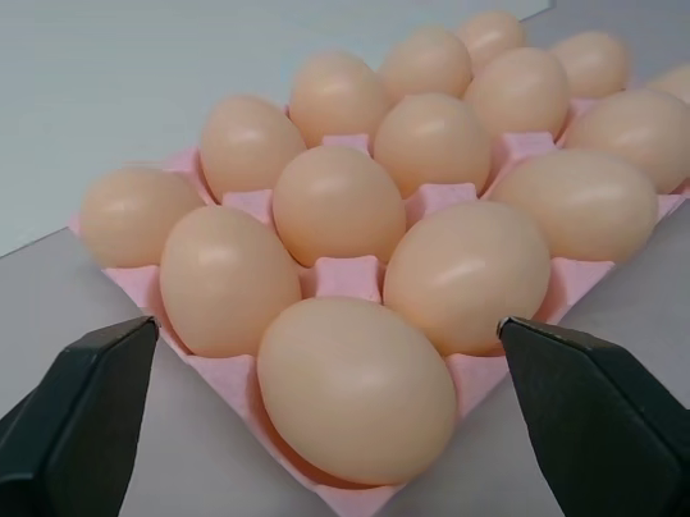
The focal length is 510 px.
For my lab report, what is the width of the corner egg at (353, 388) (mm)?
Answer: 46 millimetres
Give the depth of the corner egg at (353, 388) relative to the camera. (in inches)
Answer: 4.0 inches
